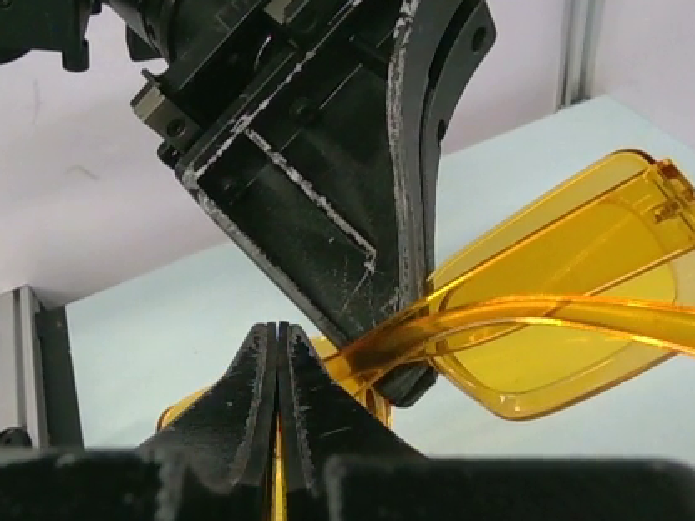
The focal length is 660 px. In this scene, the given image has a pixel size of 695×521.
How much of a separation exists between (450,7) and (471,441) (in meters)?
0.41

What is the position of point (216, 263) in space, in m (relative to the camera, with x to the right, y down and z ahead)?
(-0.149, 0.003, 0.733)

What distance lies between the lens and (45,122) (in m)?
0.64

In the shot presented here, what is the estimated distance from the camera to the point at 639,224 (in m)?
0.15

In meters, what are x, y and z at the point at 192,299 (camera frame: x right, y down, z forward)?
(-0.167, 0.042, 0.694)

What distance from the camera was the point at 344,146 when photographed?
18.4cm

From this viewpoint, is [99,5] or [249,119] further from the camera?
[99,5]

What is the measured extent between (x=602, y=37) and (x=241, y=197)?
745 mm

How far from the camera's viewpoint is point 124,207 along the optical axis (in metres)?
0.73

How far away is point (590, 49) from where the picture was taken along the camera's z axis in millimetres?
824

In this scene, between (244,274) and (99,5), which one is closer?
(99,5)

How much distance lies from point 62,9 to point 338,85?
0.11m

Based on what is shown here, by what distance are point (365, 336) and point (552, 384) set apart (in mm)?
44

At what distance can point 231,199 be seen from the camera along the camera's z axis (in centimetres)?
18.6

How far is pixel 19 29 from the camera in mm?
229

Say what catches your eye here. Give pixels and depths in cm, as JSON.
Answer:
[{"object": "sunglasses", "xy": [577, 276], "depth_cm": 14.9}]

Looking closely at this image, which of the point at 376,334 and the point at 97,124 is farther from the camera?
the point at 97,124

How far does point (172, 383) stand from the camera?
0.61 m
